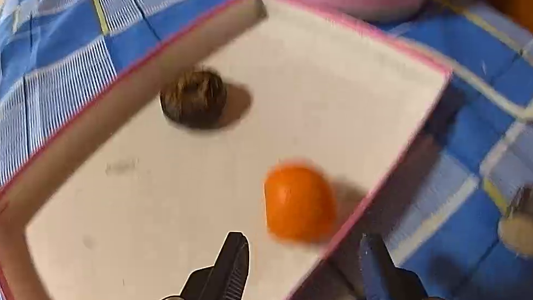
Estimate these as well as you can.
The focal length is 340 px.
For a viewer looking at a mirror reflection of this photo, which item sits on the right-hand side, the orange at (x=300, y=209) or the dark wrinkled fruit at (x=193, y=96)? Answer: the dark wrinkled fruit
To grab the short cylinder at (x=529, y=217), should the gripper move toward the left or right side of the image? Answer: right
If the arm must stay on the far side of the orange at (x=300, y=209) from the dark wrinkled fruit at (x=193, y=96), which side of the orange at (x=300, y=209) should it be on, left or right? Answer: right
